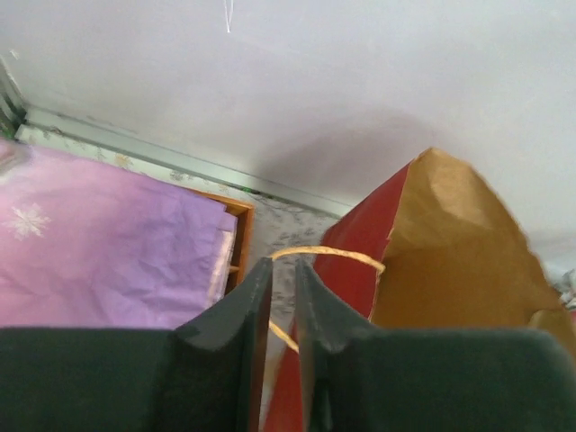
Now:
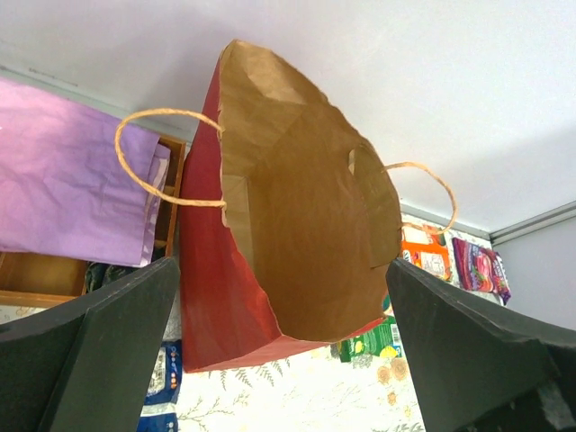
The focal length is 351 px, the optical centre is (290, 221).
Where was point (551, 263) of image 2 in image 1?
out of view
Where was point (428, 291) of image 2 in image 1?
on the gripper
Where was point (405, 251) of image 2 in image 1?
hidden
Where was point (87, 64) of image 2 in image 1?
[147, 114]
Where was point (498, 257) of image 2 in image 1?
out of view
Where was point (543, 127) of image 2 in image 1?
out of view
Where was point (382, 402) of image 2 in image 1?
out of view
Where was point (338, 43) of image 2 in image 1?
[467, 106]
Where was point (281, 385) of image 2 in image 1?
out of view
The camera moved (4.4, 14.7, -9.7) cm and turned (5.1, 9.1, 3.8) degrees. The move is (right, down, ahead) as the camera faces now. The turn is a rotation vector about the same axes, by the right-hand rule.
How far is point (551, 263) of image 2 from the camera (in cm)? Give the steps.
Same point in image 1: out of view, so can't triangulate
Depth ≈ 84.7 cm
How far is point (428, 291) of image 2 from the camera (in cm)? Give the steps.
Same point in image 1: it moves with the camera, so can't triangulate
Depth ≈ 10.9 cm
